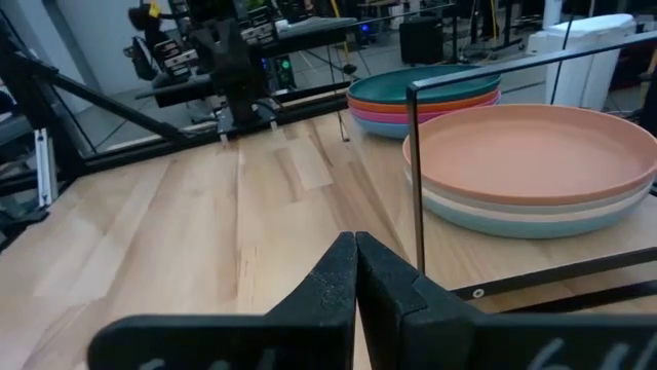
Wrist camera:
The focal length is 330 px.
Tell me by how much point column 400, row 141 is farther from the camera than point column 473, row 301. 18.1cm
Tell me the distance between the camera and point column 317, row 128. 66.7cm
From the camera, how far is point column 391, row 135? 40.7cm
How far is point column 426, row 123 from where the picture was taken? 35.4cm
Please report the distance between the lens and point column 59, row 59. 443.9cm
how far is point column 317, row 128 from point column 59, row 59 in real life 544.7cm
What's the z-distance of point column 491, row 157 from the camera? 31.9cm
